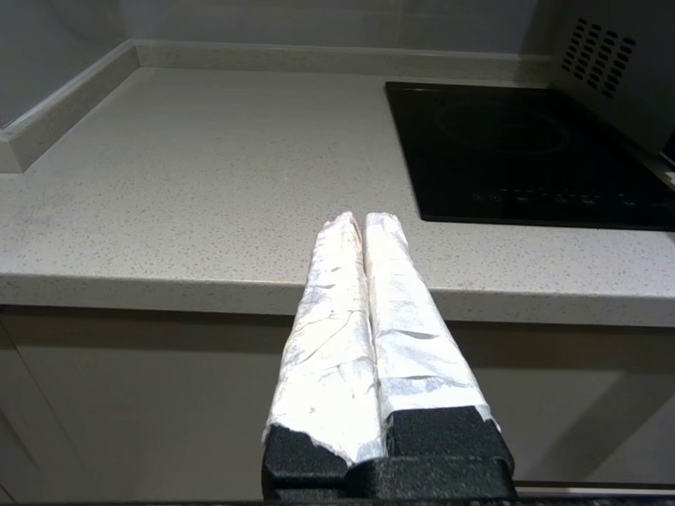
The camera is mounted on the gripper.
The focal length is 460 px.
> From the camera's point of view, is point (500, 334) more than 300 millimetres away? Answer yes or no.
Yes.
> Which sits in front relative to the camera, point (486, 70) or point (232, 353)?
point (232, 353)
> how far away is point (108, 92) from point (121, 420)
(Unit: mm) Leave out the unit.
502
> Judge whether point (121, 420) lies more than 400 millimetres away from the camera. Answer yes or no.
Yes.
